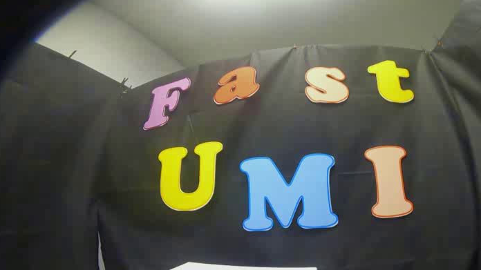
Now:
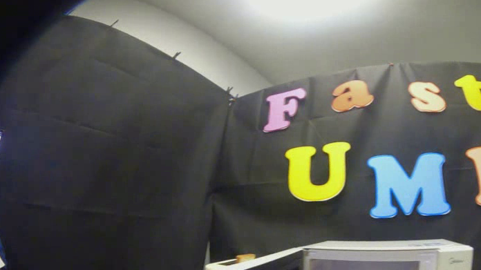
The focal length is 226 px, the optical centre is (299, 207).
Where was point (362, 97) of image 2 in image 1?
[247, 87]
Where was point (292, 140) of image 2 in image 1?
[168, 139]
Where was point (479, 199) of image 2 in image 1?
[375, 210]
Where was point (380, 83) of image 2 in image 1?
[274, 69]
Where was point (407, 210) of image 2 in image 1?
[285, 223]
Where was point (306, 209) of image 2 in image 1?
[182, 218]
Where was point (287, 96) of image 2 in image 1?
[172, 87]
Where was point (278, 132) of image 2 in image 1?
[156, 129]
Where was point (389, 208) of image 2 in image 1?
[264, 219]
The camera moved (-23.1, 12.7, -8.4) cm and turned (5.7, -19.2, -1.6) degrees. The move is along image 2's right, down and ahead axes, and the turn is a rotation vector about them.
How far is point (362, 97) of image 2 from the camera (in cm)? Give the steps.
In image 1: (247, 87)
Lens distortion: too large to triangulate
Estimated depth: about 101.0 cm
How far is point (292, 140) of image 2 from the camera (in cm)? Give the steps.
In image 1: (168, 139)
Lens distortion: too large to triangulate
Estimated depth: about 112.8 cm
